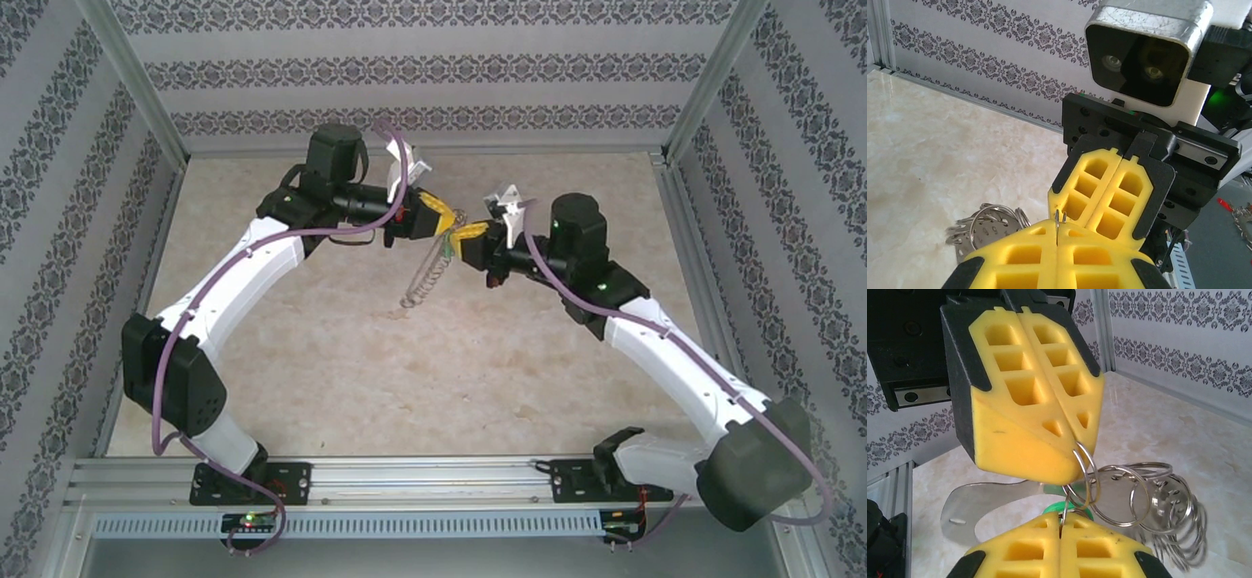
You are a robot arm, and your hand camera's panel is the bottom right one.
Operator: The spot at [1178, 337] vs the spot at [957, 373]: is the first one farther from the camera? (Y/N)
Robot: Y
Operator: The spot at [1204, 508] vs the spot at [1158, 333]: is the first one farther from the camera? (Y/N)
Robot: N
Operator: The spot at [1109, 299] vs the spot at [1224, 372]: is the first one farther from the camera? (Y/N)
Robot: Y
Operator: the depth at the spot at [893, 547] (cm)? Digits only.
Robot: 44.4
